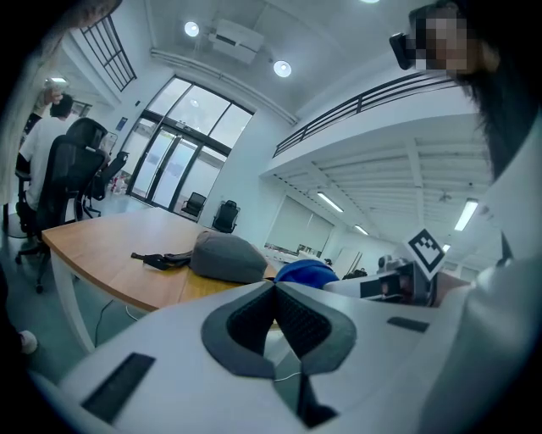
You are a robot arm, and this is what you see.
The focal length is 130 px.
> Give me the direct distance from the backpack at (227, 256) to pixel (350, 232). [cm]
707
> Estimate how far pixel (222, 151) lies from pixel (269, 161) in the physical scene. [cm]
164
> Checking: how far is the backpack at (227, 256) from my camera right now? [cm]
43
